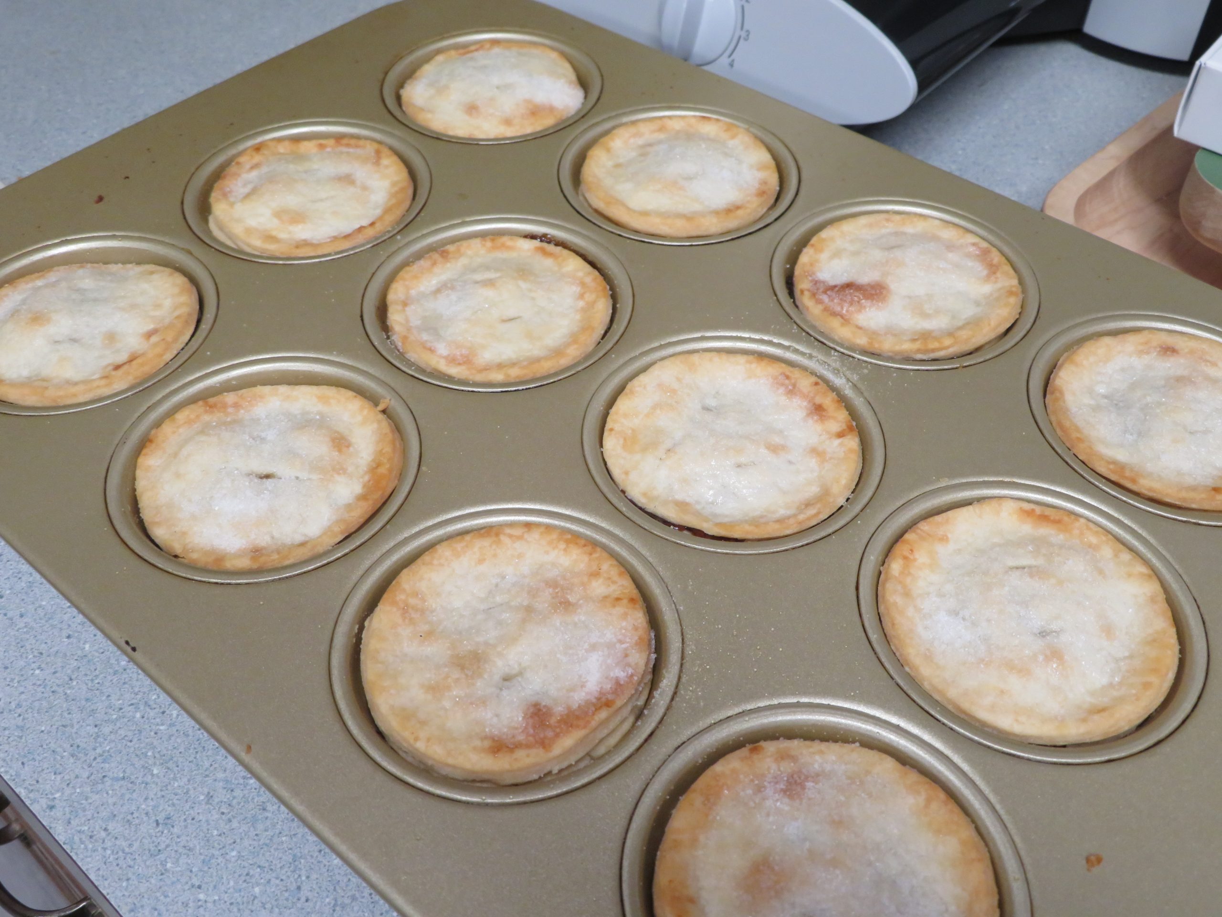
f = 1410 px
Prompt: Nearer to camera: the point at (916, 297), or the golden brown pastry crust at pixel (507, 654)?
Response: The golden brown pastry crust at pixel (507, 654)

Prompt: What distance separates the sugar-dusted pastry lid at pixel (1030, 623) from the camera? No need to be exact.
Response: 30 cm

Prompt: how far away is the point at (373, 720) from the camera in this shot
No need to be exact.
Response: 29 cm

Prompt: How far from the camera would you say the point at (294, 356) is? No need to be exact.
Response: 34 cm

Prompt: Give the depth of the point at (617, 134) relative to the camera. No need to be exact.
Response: 40 cm

